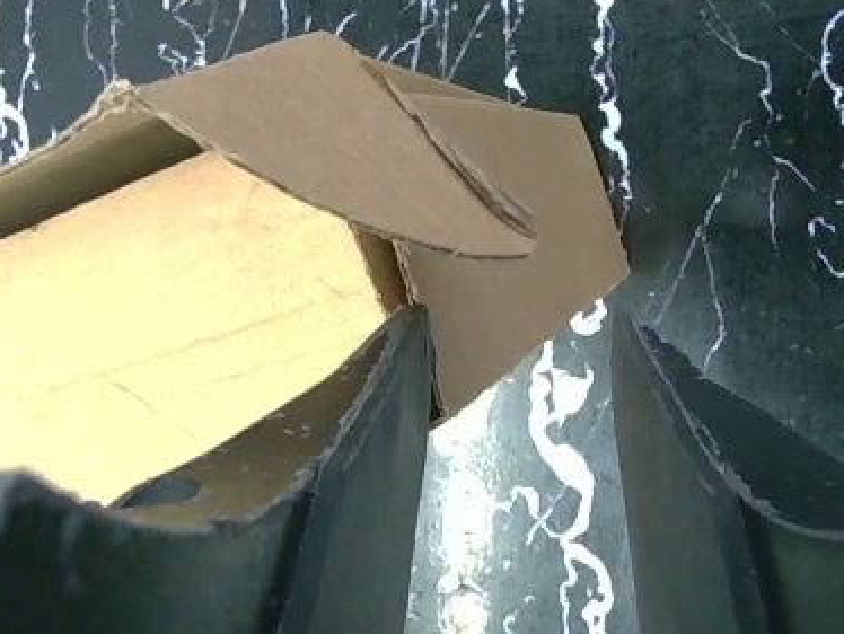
Is the cardboard at [91, 314] to the gripper's left or to its right?
=> left
What's the z-distance of the cardboard at [91, 314] from the camera? [cm]
=> 16.6
